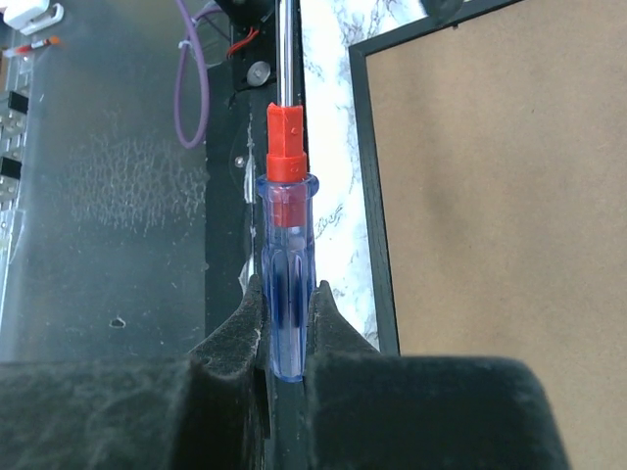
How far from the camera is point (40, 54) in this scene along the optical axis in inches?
25.72

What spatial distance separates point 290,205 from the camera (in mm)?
120

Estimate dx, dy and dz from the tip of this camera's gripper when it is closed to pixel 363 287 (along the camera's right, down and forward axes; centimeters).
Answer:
(4.7, 2.4, 18.9)

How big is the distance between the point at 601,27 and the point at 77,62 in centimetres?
68.2

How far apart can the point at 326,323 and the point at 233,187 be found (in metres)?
0.34

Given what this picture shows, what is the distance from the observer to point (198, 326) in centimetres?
40.6

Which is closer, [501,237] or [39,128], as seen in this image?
[501,237]

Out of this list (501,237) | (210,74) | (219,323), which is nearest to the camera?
(501,237)

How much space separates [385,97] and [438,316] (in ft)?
0.65

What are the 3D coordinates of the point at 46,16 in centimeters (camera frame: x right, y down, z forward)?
(-45.1, -37.0, 63.4)

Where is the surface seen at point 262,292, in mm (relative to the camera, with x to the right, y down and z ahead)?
(-18, 18, 127)

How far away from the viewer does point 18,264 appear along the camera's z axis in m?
0.57

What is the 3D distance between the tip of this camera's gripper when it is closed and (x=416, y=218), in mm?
194

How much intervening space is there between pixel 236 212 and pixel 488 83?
0.871ft

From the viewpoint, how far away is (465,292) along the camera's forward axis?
292 mm

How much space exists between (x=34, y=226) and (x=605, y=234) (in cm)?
69.8

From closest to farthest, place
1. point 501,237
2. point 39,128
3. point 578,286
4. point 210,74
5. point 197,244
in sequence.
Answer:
point 578,286
point 501,237
point 197,244
point 210,74
point 39,128

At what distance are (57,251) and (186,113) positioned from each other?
278 mm

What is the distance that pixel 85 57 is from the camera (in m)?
0.59

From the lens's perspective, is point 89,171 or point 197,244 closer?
point 197,244

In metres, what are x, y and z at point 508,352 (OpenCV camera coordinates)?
(0.138, 0.082, 0.273)

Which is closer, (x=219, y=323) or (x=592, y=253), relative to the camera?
(x=592, y=253)

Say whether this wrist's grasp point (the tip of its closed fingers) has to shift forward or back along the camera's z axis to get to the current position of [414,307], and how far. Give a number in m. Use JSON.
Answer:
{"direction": "forward", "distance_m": 0.157}

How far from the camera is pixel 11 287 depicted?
1.871 ft

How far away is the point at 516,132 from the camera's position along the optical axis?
11.67 inches

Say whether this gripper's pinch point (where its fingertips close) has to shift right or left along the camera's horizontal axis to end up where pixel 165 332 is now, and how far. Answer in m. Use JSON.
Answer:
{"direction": "left", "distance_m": 0.163}

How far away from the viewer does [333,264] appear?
1.164ft
